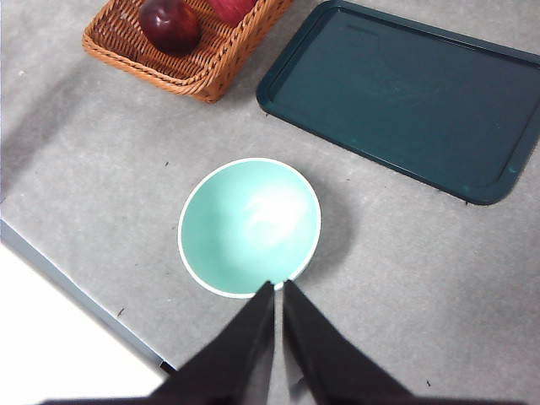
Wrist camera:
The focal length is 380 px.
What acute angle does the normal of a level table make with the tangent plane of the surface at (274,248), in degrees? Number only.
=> 73
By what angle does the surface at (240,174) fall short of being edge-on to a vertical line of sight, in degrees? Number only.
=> 19
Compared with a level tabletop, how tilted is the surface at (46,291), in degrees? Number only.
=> 0
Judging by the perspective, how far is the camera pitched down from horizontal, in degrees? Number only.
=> 63
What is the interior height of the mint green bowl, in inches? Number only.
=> 2.2
